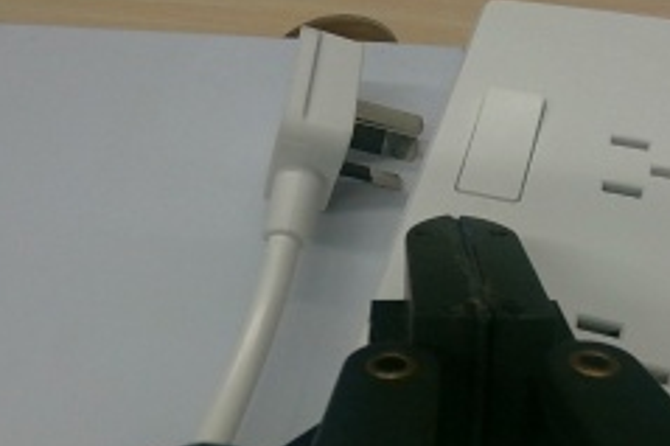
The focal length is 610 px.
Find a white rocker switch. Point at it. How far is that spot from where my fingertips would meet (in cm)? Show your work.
Where the fingertips would meet: at (450, 267), depth ≈ 11.2 cm
White rocker switch: at (506, 144), depth ≈ 13.4 cm
Ahead = object depth − fingertip depth = 13.4 − 11.2 = 2.2 cm
Right of the fingertips ≈ 1.4 cm
Down from the fingertips ≈ -2.6 cm
Straight-line distance = √(ahead² + right² + down²) = √(2.2² + 1.4² + (-2.6)²) = 3.7 cm
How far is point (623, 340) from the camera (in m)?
0.108
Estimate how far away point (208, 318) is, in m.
0.149
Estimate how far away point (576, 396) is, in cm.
6.5
